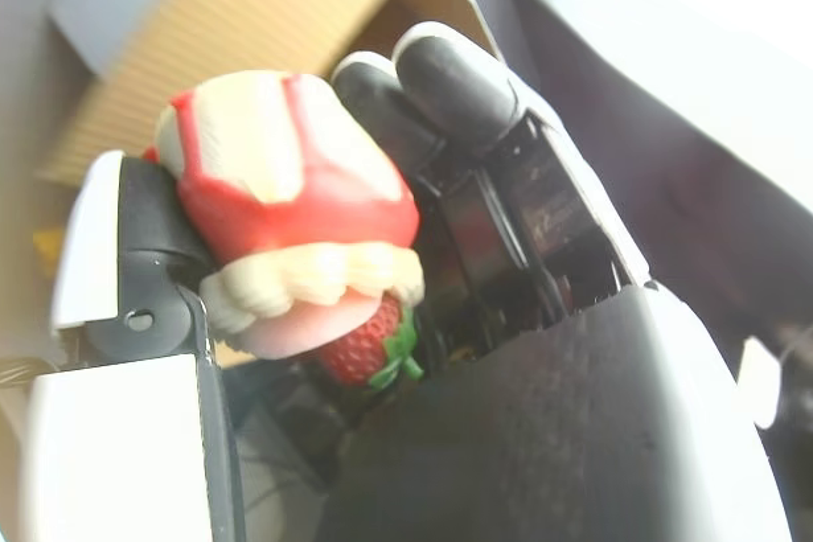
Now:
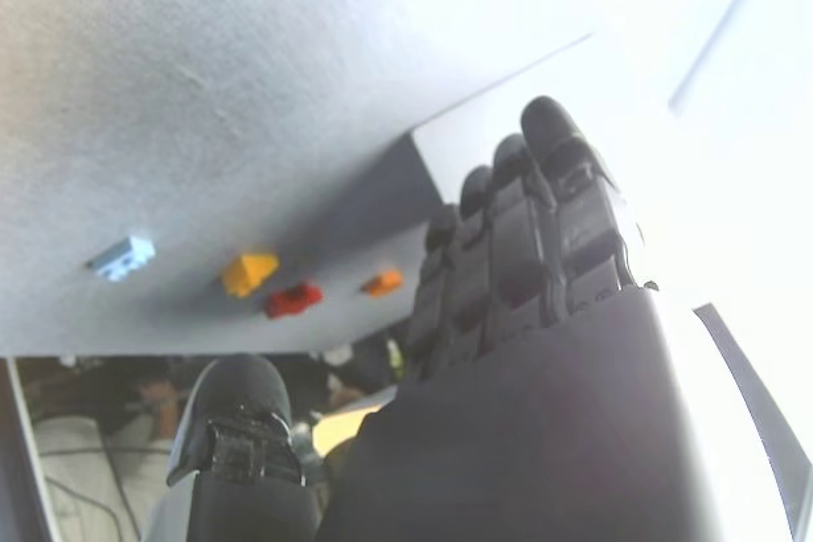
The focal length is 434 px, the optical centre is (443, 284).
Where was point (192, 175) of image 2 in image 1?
out of view
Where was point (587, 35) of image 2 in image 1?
out of view
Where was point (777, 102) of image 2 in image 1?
out of view
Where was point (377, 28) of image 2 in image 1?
out of view
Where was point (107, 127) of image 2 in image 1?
out of view
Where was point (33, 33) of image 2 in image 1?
out of view
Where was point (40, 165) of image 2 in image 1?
out of view
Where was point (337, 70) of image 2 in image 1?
out of view
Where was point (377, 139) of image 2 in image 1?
[14, 34]
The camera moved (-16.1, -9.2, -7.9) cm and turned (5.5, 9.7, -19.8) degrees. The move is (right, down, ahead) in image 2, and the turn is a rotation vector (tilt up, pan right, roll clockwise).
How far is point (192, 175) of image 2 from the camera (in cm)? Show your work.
In image 1: out of view, so can't triangulate
Depth ≈ 23.1 cm
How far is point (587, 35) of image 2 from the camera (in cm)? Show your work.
In image 1: out of view, so can't triangulate
Depth ≈ 26.7 cm
